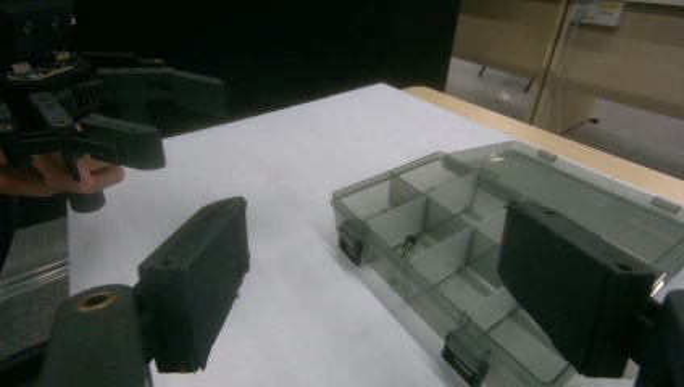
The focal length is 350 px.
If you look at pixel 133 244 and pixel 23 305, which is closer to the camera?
pixel 133 244

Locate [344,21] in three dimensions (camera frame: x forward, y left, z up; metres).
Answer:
(0.941, -0.011, 0.466)

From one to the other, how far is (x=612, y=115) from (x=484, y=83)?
84.5 centimetres

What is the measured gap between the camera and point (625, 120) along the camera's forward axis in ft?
6.51

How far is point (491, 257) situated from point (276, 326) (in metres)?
0.16

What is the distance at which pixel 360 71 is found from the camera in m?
1.05

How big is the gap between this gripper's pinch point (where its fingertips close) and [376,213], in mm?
224

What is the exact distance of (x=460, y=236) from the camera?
0.25 metres

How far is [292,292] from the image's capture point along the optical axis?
0.26 metres

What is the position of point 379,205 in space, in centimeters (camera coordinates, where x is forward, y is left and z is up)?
(33.2, -3.7, -1.0)

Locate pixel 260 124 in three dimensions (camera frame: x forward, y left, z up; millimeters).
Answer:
(511, 117, 102)

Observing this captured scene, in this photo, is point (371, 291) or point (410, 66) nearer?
point (371, 291)

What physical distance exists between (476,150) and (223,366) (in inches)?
12.53

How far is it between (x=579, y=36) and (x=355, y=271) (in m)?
1.59

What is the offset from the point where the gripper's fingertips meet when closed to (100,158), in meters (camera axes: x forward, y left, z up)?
(0.071, 0.135, 0.027)

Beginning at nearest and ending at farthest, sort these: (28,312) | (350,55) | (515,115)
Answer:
(350,55), (28,312), (515,115)

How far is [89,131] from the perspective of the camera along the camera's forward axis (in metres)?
0.18

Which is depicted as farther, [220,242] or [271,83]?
[271,83]

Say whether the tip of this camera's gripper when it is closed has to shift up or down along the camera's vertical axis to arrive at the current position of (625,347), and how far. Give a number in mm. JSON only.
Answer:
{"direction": "down", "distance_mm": 18}

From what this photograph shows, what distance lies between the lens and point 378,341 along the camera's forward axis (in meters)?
0.23

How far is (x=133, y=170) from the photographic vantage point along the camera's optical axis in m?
0.41

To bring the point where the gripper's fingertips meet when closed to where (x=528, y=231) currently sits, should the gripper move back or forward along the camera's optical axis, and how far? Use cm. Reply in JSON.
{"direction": "back", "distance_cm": 3.6}

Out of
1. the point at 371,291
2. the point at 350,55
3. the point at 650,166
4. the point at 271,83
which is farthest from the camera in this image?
the point at 650,166

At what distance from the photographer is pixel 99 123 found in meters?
0.18

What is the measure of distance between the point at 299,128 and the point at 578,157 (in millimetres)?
371

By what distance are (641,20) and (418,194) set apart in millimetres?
1452

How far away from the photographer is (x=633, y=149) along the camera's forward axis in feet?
5.65
